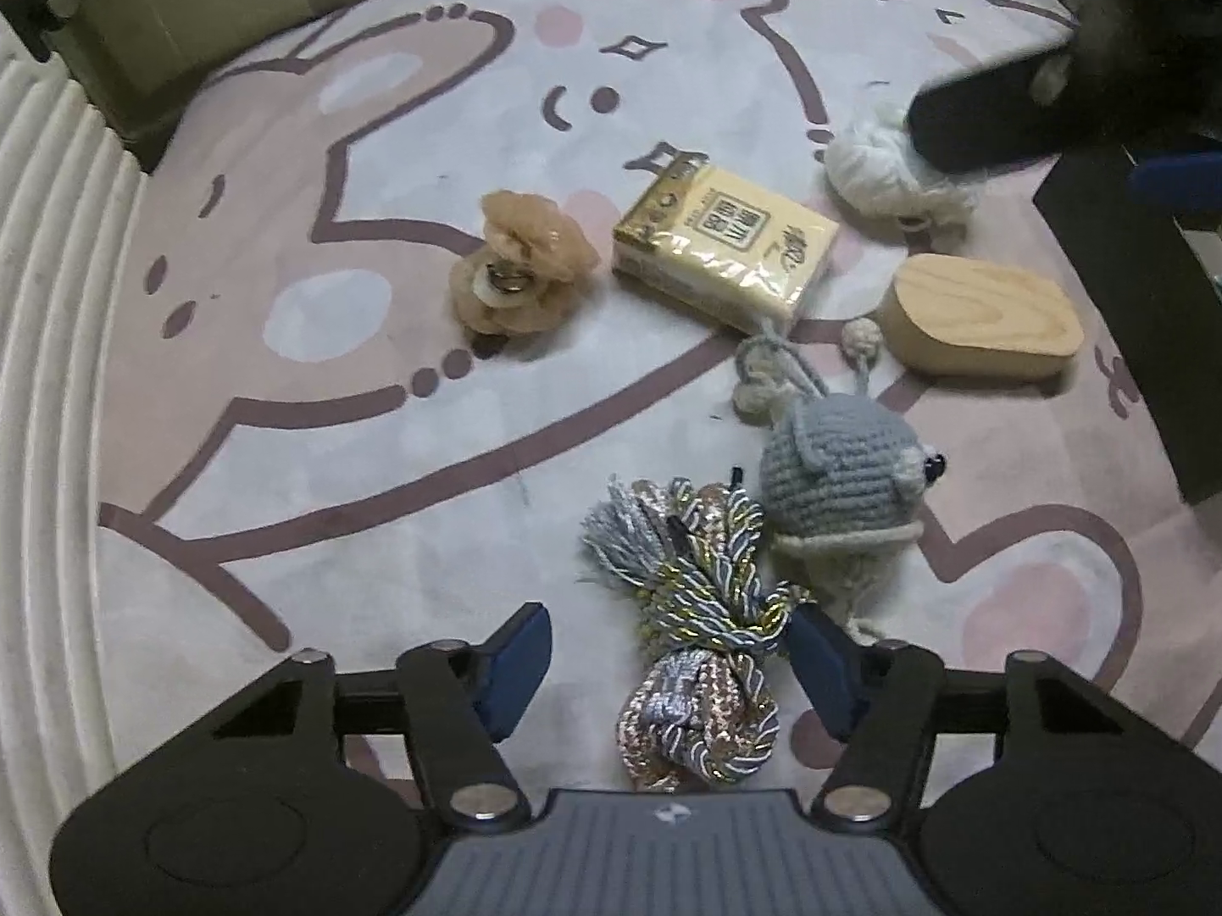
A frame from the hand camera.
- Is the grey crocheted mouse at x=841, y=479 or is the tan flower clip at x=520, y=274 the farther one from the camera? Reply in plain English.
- Of the grey crocheted mouse at x=841, y=479 and the tan flower clip at x=520, y=274, the camera is farther from the tan flower clip.
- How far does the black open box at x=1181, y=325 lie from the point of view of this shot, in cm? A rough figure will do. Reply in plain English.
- The black open box at x=1181, y=325 lies at roughly 21 centimetres from the camera.
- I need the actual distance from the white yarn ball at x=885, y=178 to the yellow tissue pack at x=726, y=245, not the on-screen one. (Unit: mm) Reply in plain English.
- The actual distance between the white yarn ball at x=885, y=178 and the yellow tissue pack at x=726, y=245 is close to 79 millimetres.
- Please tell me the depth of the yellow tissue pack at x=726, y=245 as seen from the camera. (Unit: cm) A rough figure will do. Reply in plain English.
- Measured from the camera, the yellow tissue pack at x=726, y=245 is 21 centimetres away.
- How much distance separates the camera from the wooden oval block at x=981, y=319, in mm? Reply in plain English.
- The depth of the wooden oval block at x=981, y=319 is 217 millimetres.
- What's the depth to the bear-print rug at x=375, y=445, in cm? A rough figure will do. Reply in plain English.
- The estimated depth of the bear-print rug at x=375, y=445 from the camera is 20 centimetres.
